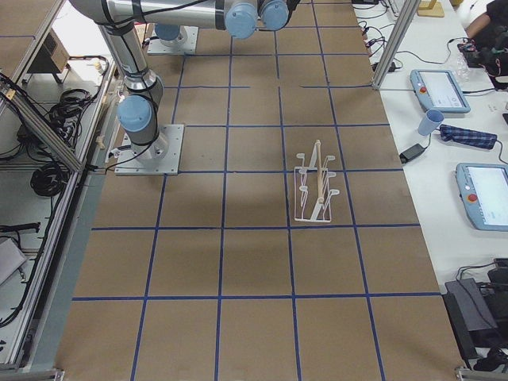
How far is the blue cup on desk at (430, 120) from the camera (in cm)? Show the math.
True span ≈ 12.7 cm
Edges: (421, 132), (439, 109)
Span in the image = √((439 - 421)² + (132 - 109)²) = 29 px
Focal length ≈ 290 px
Depth = focal length · true span / span in the image = 290 · 12.7 / 29 = 127.0 cm
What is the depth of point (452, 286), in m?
0.966
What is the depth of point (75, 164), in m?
1.946
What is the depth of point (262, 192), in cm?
113.6
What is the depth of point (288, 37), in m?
1.619
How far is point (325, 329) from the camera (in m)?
0.895
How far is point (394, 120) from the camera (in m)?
1.412
